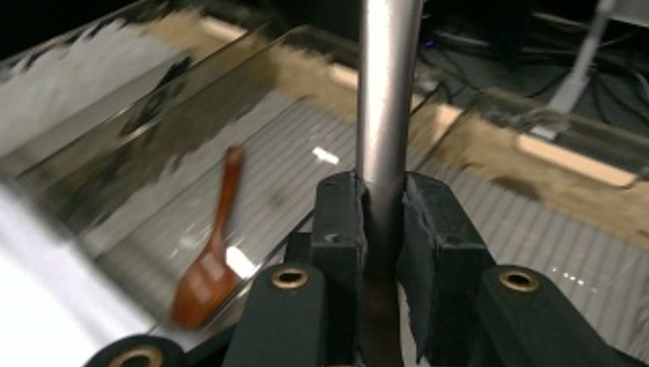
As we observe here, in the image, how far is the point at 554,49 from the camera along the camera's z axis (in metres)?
1.766

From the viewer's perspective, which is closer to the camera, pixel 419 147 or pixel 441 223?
pixel 441 223

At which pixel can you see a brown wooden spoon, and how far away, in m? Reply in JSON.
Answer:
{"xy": [209, 272], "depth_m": 0.295}

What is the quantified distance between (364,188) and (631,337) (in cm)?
26.2

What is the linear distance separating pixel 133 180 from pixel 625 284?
1.154 feet

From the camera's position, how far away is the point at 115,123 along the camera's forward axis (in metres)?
0.327

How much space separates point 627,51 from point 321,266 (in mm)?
2093

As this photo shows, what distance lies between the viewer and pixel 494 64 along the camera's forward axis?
172.9 centimetres

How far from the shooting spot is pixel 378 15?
0.301 ft

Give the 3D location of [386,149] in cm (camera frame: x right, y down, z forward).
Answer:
(1.4, -0.7, 9.6)

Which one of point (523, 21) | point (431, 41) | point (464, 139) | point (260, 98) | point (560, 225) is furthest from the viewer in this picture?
point (431, 41)

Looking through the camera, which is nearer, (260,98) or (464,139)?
(464,139)

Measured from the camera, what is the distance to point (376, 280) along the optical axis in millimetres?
98

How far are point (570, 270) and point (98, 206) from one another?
1.107ft

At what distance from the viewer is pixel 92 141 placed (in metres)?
0.319

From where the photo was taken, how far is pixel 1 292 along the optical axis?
1.052ft

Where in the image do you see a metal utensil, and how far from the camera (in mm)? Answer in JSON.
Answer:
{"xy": [390, 54], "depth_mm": 93}

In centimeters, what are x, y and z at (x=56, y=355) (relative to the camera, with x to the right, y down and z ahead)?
(-17.1, 11.0, 28.5)

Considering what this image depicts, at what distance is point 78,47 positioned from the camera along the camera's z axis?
0.437 metres
